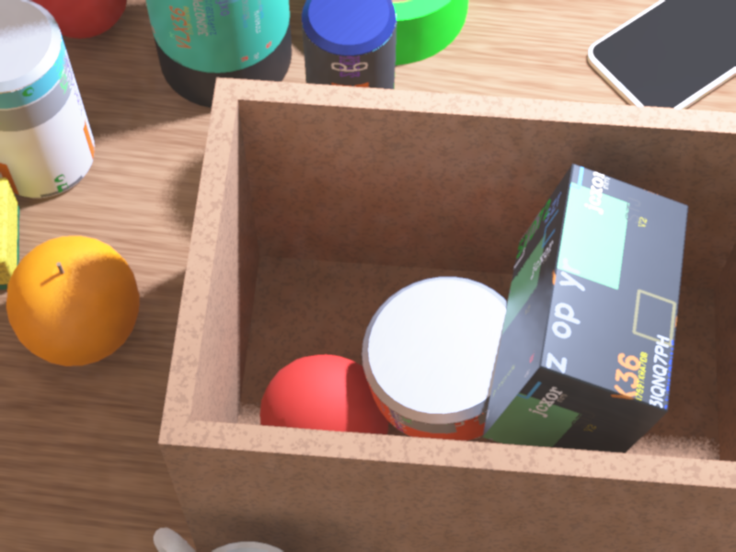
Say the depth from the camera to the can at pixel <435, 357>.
74.2cm

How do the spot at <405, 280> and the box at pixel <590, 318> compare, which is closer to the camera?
the box at pixel <590, 318>

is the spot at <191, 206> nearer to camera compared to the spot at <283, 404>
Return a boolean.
false

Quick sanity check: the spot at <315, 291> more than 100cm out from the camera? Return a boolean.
false

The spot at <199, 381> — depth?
67.0cm

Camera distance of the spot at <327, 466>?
65.3cm

